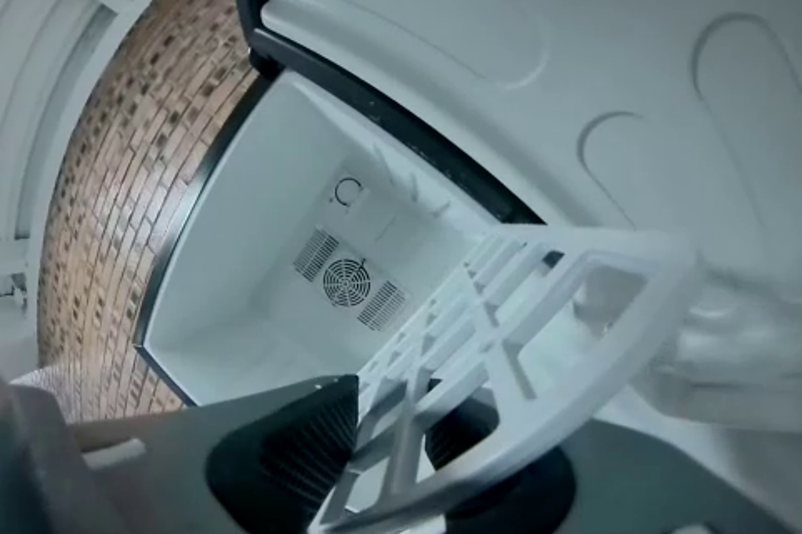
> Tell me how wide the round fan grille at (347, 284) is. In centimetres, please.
7.7
